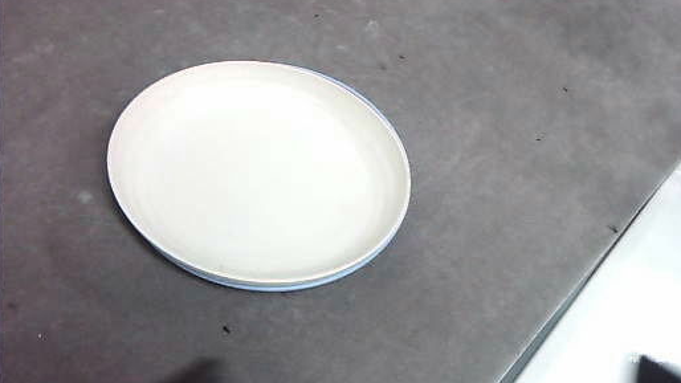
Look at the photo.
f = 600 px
To get to the blue plate at 265,285, does the white plate at 257,174 need to travel up or down in the frame?
down
Which way must the white plate at 257,174 move, left or right in the image, to line up with the gripper?
right
left or right: gripper position relative to the blue plate at 265,285 in the image?
right
